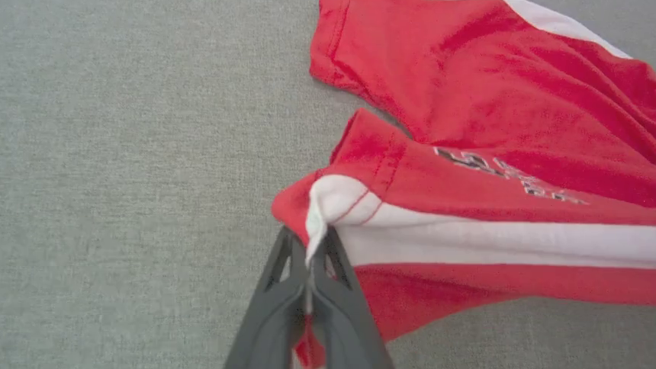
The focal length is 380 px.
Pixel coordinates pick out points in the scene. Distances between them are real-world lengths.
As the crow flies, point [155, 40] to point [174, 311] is 185 mm.
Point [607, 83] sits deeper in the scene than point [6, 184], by 74 mm.
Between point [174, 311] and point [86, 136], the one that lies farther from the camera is point [86, 136].
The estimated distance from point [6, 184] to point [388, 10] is 280 mm.
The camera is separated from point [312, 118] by 239 mm.
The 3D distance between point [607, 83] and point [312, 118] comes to 220 mm.
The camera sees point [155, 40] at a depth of 259 mm.
